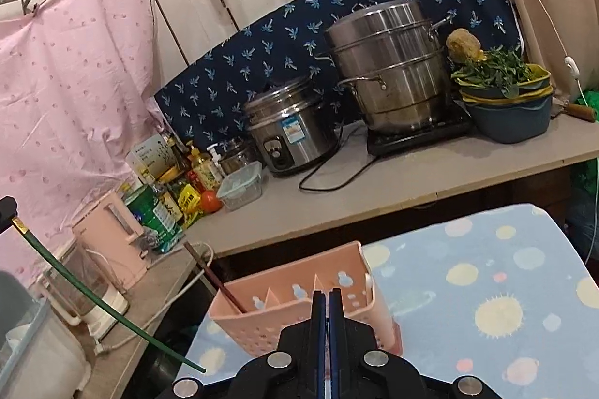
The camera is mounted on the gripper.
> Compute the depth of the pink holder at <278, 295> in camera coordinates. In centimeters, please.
I'd say 35.8 cm.
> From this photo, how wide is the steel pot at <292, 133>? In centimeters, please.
I'd put it at 22.0 cm.
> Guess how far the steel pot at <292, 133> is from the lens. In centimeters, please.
82.3 cm, roughly.
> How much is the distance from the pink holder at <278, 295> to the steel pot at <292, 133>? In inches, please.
Straight line: 22.9 in.
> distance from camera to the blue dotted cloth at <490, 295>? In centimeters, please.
34.2 cm or so.
